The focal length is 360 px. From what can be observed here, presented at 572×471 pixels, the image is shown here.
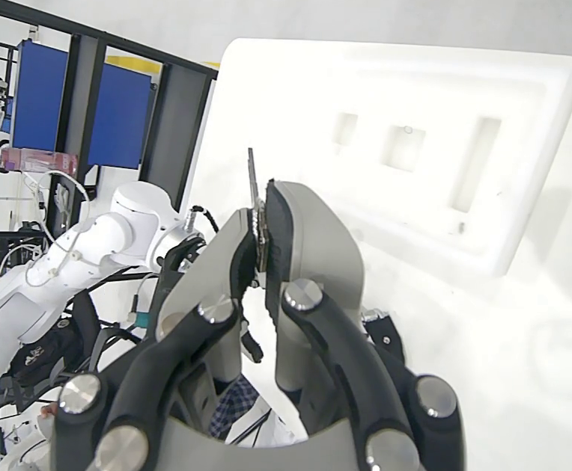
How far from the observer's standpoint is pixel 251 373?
26.29 inches

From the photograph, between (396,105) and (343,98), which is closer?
(396,105)

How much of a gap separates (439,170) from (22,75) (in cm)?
185.6

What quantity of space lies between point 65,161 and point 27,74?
2.732 feet

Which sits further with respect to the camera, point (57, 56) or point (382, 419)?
point (57, 56)

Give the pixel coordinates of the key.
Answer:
(252, 175)

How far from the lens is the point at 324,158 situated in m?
0.508

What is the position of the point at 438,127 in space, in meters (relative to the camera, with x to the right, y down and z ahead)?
(0.169, -0.121, 0.393)

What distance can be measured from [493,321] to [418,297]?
8.6cm

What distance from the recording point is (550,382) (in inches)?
13.77

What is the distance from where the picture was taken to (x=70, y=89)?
3.449 feet

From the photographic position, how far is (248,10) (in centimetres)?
163.1

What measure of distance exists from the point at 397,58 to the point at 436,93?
0.072 m

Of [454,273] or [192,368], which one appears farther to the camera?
[454,273]

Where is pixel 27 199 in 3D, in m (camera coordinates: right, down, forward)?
(-3.327, -0.448, 4.294)

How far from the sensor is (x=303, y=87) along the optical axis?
22.17 inches

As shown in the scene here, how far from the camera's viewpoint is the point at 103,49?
835 mm

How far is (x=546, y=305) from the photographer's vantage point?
0.352 metres
